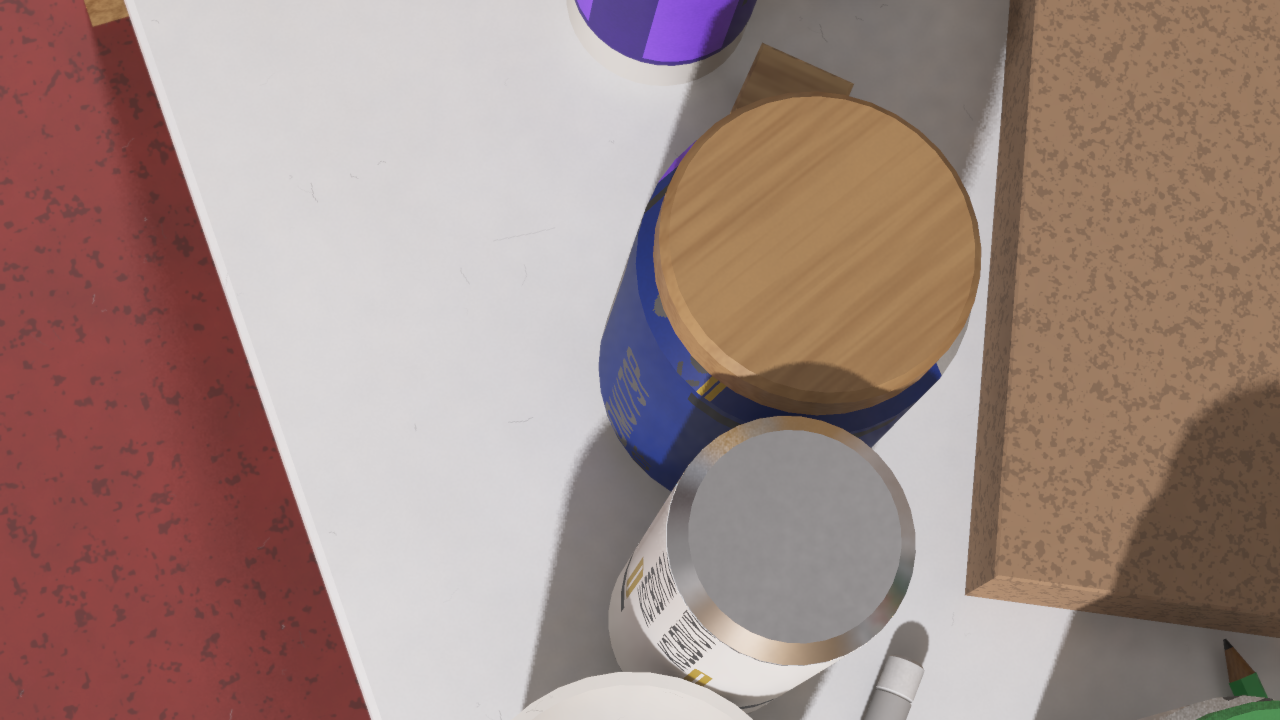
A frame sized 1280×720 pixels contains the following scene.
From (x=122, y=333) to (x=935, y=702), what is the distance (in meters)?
0.733

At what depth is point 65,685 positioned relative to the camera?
3.746 feet

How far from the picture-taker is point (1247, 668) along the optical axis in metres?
0.576

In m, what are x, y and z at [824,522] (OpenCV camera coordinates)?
(0.038, 0.034, 0.443)

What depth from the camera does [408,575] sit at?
56.5cm

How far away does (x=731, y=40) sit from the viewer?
59.6cm

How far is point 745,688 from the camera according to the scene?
481 millimetres

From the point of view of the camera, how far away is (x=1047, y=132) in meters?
0.584

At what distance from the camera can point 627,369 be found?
1.728 ft

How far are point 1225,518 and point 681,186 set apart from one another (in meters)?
0.188

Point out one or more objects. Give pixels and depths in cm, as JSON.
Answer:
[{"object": "can", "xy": [766, 562], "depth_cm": 43.9}]

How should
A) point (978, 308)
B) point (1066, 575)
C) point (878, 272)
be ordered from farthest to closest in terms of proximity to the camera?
point (978, 308) → point (1066, 575) → point (878, 272)

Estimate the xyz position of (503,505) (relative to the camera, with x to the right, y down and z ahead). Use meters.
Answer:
(-0.037, 0.039, 0.572)

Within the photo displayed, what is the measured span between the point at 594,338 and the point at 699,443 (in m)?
0.080

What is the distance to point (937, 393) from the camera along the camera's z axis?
59.4 cm

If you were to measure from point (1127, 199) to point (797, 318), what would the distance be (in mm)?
154

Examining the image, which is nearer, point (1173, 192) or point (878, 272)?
point (878, 272)
